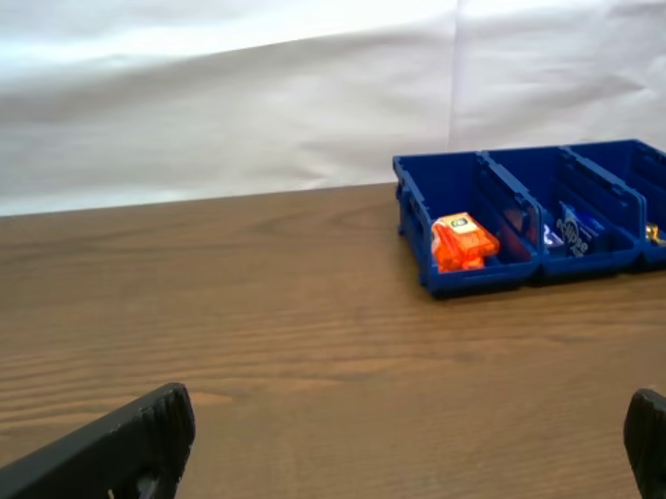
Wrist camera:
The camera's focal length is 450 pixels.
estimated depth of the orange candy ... 408 millimeters
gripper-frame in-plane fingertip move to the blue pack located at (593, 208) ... Right: 174 millimeters, then down: 93 millimeters
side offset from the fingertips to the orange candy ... Right: 38 millimeters
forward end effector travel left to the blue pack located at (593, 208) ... 371 millimeters
